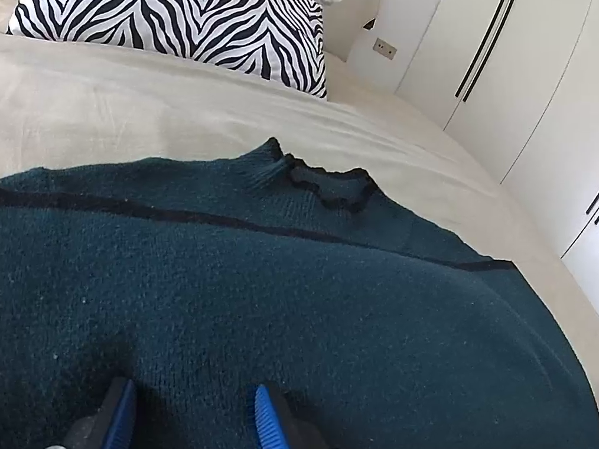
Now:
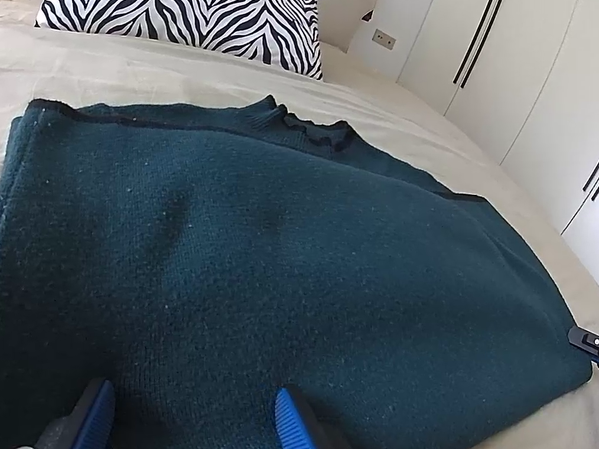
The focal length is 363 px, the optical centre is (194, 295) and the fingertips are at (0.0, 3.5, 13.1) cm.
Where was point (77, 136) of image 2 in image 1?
out of view
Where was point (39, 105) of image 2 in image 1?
out of view
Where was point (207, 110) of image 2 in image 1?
[188, 167]
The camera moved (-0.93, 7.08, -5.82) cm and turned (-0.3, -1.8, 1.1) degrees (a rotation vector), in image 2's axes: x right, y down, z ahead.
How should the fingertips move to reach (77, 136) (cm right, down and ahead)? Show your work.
Same point in image 1: out of view, so can't triangulate
Depth by eye ≈ 18.3 cm
Right of the camera ≈ -6.6 cm
Down from the camera ≈ -9.0 cm
From the fingertips = (right, down, depth) - fingertips = (-6.6, -9.0, 18.3) - (0.0, 3.5, 13.1) = (-6.6, -12.5, 5.2) cm
Between the fingers? no
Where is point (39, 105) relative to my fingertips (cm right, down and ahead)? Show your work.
Same point in image 1: out of view, so can't triangulate
Depth by eye ≈ 18.4 cm
Right of the camera ≈ -9.4 cm
Down from the camera ≈ -11.6 cm
From the fingertips = (right, down, depth) - fingertips = (-9.4, -11.6, 18.4) - (0.0, 3.5, 13.1) = (-9.4, -15.1, 5.3) cm
Between the fingers? no
